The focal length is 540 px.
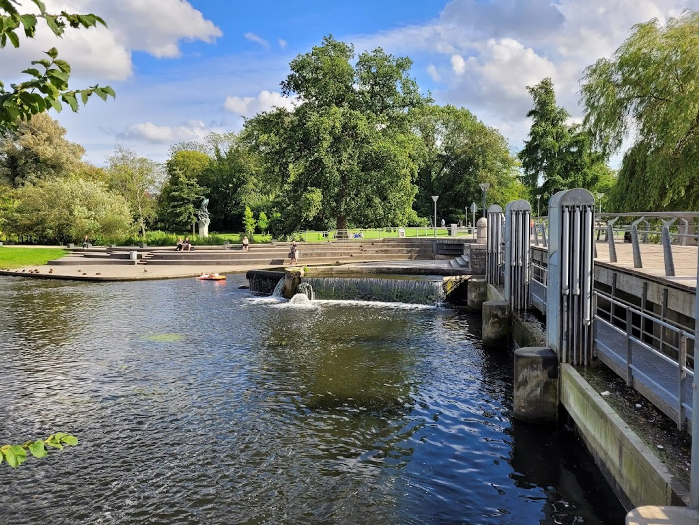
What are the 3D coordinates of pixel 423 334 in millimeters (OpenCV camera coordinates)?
(1881, 1835, 13773)

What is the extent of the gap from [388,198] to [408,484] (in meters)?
31.0

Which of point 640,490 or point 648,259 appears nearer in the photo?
point 640,490

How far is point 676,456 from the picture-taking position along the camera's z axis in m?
4.39

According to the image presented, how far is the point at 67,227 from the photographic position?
47750 mm

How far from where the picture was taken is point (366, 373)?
1022cm

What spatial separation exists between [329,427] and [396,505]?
7.12 feet

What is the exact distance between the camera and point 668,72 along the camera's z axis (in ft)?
60.5

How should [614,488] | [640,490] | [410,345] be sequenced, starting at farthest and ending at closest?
1. [410,345]
2. [614,488]
3. [640,490]

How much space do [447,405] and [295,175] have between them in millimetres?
28779

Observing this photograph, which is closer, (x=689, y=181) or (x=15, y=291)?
(x=689, y=181)

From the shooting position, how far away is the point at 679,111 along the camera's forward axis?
1747cm

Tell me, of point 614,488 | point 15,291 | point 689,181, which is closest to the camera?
point 614,488

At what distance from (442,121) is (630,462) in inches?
2460

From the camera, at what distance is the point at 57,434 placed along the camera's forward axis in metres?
2.26

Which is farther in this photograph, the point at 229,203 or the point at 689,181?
the point at 229,203

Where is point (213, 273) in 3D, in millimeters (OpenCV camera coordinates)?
(-6711, 551, 26719)

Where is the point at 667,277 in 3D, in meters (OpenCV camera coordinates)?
(4.16, 0.19, 7.10)

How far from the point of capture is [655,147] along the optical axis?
1878 cm

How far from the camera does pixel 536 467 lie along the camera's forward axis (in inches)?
251

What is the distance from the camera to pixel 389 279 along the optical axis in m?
20.5

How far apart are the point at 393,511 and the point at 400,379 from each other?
437 cm

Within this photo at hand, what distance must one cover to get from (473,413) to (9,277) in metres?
28.6
